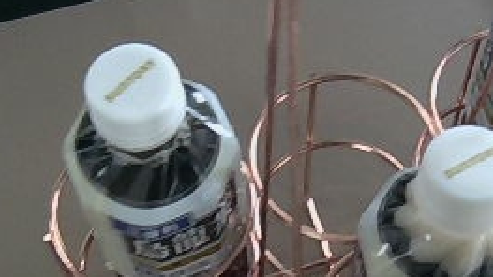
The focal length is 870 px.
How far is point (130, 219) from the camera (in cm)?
30.6
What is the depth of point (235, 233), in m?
0.354
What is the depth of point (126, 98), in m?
0.276
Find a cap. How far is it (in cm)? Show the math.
Pixel: (135, 100)
Opposite edges: (119, 45), (150, 147)
Size in the image = √((150 - 119)² + (147 - 45)²) = 107 px
Physical size ≈ 3.4 cm
Distance from the camera = focal length × physical size / size in the image = 870 × 3.4 / 107 = 27.6 cm
